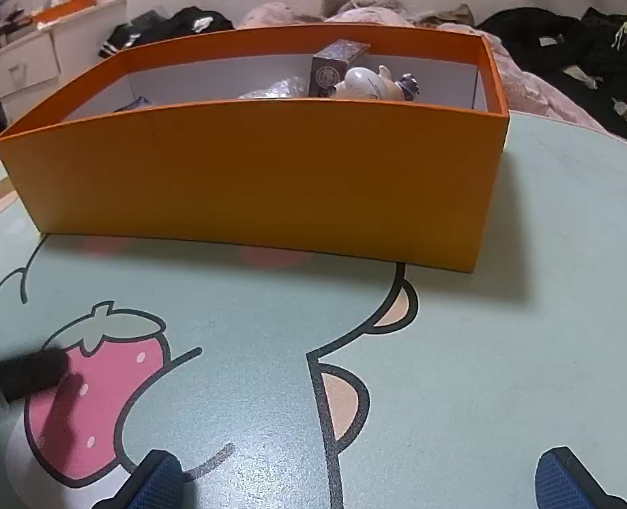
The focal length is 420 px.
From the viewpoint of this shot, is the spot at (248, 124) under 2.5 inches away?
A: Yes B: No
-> B: No
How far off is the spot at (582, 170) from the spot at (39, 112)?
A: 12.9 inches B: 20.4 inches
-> A: 12.9 inches
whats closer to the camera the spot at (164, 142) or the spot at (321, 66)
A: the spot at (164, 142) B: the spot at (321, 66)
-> A: the spot at (164, 142)
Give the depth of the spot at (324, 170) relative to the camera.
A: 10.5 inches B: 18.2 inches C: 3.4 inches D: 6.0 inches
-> D: 6.0 inches
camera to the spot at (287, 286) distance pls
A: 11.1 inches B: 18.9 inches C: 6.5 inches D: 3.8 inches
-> C: 6.5 inches
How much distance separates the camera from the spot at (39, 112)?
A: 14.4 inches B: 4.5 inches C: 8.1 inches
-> C: 8.1 inches
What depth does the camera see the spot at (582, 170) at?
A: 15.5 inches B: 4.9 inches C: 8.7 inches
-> C: 8.7 inches
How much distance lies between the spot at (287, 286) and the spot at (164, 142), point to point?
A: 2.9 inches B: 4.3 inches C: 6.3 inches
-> A: 2.9 inches
